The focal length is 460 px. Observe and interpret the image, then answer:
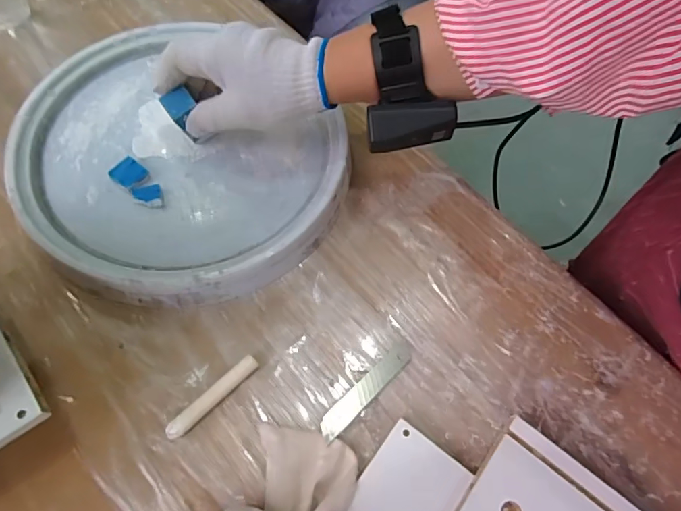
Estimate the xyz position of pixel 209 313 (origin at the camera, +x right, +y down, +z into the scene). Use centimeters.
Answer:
(-11.0, 4.9, 39.3)

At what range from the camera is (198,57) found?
364mm

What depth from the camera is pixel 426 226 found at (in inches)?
17.58

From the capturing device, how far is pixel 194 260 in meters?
0.393

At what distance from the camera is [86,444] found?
348 mm

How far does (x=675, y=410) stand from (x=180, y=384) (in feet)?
1.334

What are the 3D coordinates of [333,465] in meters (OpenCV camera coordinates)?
(-0.005, 0.156, 0.345)

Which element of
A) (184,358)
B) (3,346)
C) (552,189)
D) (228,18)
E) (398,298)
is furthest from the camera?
(552,189)

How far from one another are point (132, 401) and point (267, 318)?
0.391ft

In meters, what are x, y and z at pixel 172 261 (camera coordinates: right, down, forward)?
(-0.140, 0.005, 0.391)

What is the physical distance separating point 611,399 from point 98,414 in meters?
0.411

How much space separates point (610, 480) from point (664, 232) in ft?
0.685

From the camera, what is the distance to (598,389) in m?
0.384

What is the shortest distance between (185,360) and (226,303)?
0.055m

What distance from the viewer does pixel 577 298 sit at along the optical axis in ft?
1.369

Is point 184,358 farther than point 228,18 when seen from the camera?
No

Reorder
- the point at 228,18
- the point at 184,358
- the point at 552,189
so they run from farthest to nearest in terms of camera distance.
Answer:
1. the point at 552,189
2. the point at 228,18
3. the point at 184,358

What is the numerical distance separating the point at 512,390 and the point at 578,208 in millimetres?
1159

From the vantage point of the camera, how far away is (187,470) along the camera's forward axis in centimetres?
34.1

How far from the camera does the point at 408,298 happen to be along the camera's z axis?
0.417m

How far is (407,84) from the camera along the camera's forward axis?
1.187ft

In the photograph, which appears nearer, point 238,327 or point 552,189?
point 238,327

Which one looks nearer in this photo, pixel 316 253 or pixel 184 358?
pixel 184 358
